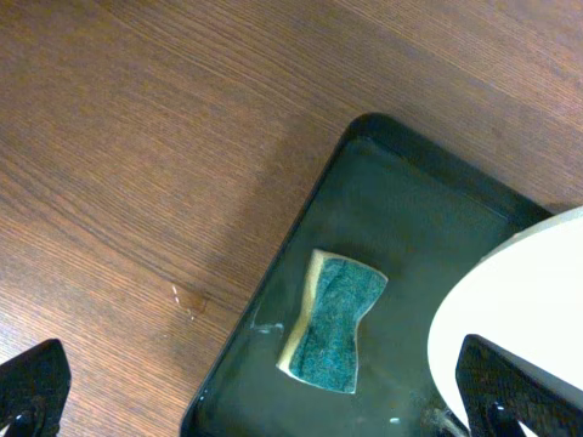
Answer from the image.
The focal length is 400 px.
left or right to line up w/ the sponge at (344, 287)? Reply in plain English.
In the photo, the sponge at (344, 287) is found to the right of the gripper.
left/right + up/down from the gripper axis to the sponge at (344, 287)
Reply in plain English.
The sideways and vertical offset from the gripper's axis to the sponge at (344, 287) is 55 mm right and 93 mm down.
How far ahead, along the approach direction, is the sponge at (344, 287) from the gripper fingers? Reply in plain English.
Measured along the approach axis, the fingertips are short of the sponge at (344, 287) by 158 mm.
